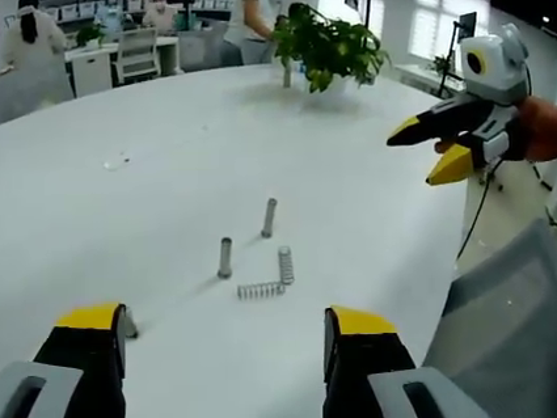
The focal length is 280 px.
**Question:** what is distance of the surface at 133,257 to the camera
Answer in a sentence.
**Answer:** I'd estimate 12 inches.

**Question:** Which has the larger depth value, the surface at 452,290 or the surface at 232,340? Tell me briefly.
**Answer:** The surface at 452,290, by depth.

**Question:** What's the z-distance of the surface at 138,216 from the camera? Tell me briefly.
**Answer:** Roughly 14 inches.

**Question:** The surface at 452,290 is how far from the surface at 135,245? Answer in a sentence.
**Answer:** It comes to 18 inches.

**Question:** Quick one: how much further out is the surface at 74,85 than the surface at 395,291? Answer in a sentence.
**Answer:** Depth difference is 66 inches.

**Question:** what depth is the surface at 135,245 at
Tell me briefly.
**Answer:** Around 13 inches.

